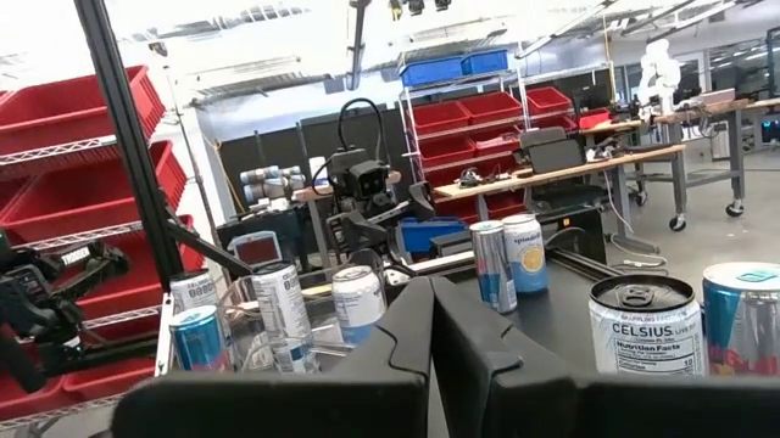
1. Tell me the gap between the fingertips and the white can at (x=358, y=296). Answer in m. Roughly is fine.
0.41m
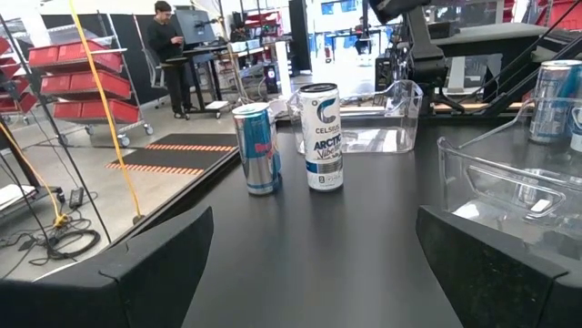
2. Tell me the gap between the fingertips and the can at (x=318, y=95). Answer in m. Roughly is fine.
0.32m
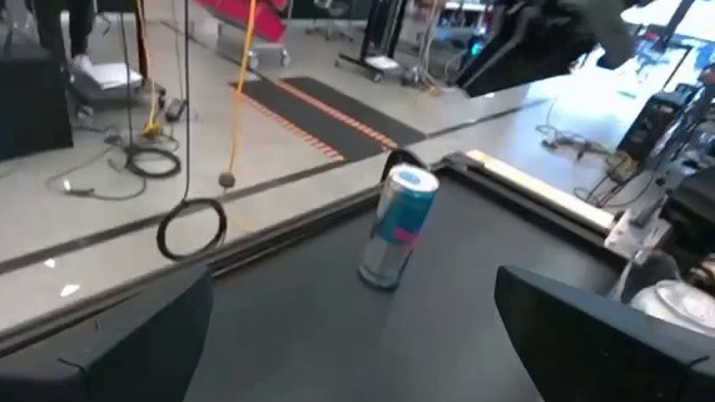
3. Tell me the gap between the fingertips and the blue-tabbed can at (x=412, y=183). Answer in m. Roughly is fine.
0.32m
